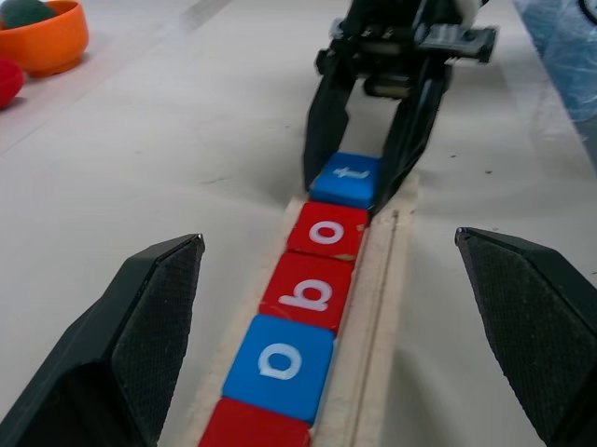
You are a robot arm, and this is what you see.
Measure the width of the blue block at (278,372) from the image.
1.2 in
